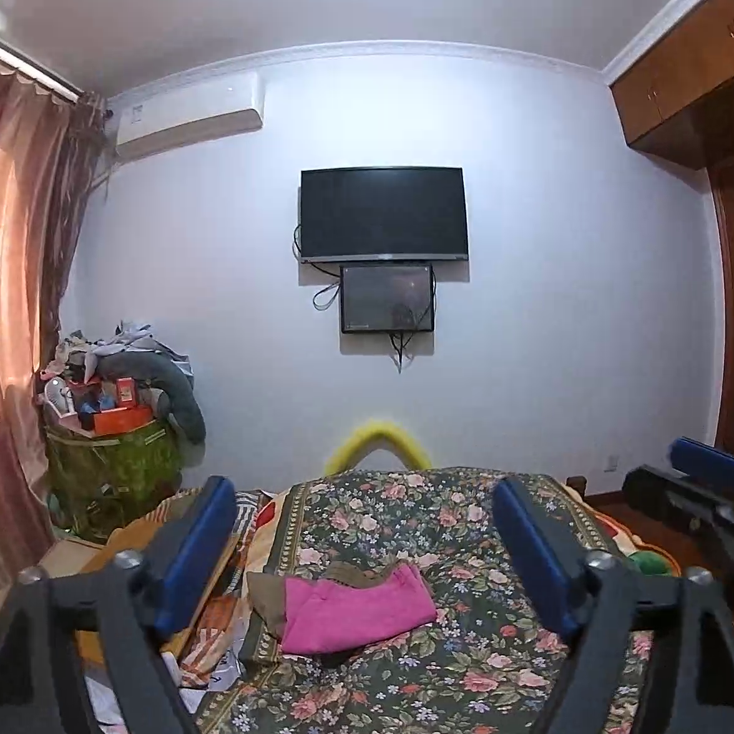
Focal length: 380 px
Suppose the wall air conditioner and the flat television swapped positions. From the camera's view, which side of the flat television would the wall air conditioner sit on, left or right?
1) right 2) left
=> 1)
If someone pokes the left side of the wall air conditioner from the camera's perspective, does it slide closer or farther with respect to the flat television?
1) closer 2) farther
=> 1)
